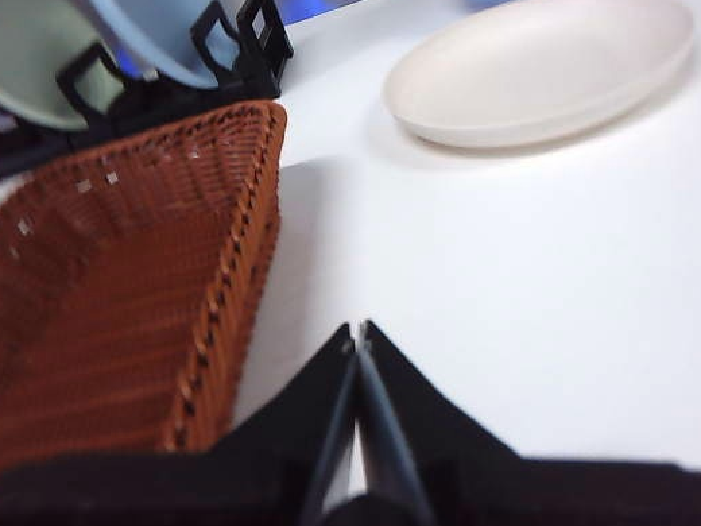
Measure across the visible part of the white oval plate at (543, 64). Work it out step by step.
True span ≈ 19.3 cm
Edges: (385, 104), (693, 36)
Apparent span = sqrt((693 - 385)^2 + (104 - 36)^2) = 315 px
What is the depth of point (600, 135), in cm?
35.4
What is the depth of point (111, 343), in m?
0.341
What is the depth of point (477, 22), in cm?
49.9
